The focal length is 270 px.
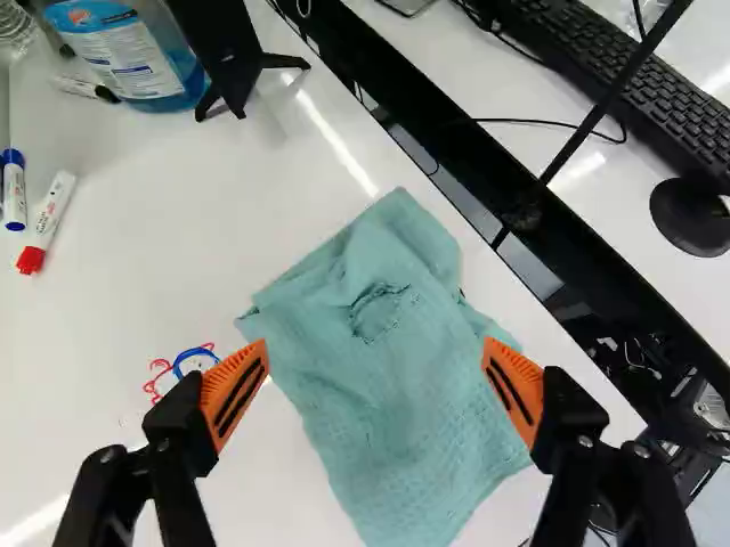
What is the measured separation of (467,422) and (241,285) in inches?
9.21

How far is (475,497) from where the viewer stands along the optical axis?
199 mm

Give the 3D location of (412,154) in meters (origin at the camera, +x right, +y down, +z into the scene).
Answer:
(0.043, -0.148, 0.309)

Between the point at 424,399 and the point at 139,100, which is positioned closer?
the point at 424,399

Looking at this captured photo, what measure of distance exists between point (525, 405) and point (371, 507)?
0.484ft

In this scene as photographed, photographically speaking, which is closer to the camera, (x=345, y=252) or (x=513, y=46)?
(x=345, y=252)

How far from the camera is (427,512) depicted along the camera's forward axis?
0.636ft

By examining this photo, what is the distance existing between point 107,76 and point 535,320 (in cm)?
51.9

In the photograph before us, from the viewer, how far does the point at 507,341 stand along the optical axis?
0.232m

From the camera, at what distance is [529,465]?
207 mm

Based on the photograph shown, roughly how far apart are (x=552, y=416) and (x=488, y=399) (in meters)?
0.110

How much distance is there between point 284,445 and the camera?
22.5 cm

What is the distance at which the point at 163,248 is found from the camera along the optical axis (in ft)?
0.921

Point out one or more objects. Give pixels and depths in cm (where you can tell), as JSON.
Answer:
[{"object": "green towel", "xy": [399, 423], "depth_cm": 20.7}, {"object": "red-capped marker", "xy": [49, 218]}, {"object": "blue-capped marker", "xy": [14, 192]}]

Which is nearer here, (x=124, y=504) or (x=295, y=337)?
(x=124, y=504)

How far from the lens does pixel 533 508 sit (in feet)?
0.672

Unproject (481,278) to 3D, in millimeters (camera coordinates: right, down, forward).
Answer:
(103, -6, 261)

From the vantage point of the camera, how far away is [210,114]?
33.2cm
